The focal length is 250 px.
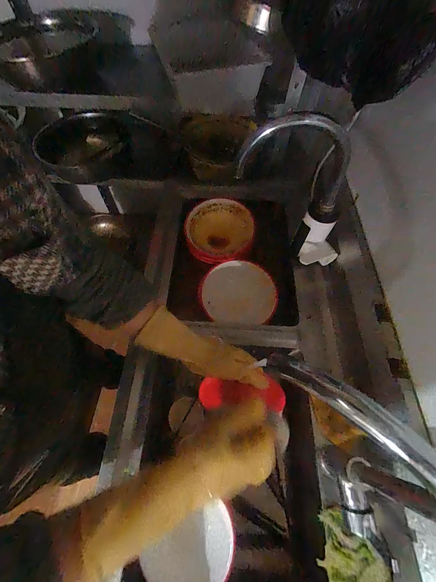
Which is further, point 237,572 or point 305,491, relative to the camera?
point 305,491

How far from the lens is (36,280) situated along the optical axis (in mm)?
229

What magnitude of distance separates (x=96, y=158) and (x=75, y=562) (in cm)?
116.4

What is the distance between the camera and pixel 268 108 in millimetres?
413

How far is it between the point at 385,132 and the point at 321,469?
0.59m

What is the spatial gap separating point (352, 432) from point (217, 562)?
0.30 meters

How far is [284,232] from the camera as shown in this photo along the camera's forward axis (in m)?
0.79

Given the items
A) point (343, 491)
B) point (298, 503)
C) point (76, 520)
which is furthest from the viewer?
point (298, 503)

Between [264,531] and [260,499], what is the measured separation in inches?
2.05

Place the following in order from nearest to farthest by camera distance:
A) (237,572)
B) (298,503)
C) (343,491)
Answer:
1. (343,491)
2. (237,572)
3. (298,503)

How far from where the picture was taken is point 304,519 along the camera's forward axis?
1.985 ft

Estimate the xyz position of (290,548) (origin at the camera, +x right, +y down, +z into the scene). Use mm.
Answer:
(146, 522, 576)

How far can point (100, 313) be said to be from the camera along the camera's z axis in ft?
1.26

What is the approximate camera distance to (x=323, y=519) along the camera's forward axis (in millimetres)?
438

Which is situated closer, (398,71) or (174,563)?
(398,71)

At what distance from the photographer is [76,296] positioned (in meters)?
0.36

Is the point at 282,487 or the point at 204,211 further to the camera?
the point at 204,211

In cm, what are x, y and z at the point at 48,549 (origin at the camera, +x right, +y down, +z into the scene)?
(-16.8, 24.9, 26.0)

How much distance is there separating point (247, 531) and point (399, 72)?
862mm

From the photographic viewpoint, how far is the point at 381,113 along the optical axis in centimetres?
39.3

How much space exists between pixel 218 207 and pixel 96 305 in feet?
1.67

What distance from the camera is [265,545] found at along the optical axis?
583 millimetres

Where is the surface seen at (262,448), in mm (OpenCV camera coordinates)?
(56, 200, 351)
